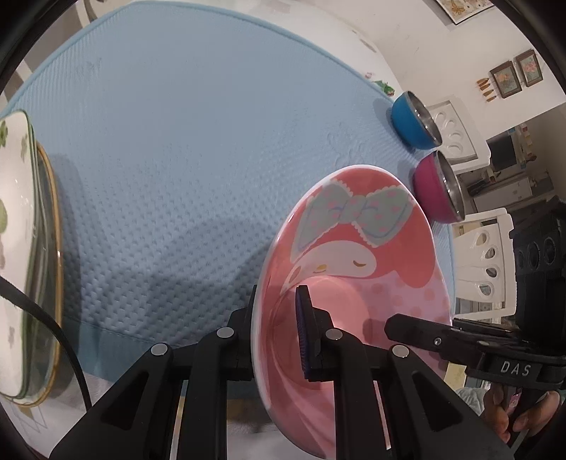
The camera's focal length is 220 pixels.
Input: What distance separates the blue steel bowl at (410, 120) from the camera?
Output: 0.279 m
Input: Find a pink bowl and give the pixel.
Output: (354, 248)
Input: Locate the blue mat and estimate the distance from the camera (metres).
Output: (177, 142), 0.144 m
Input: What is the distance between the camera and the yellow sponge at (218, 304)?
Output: not in frame
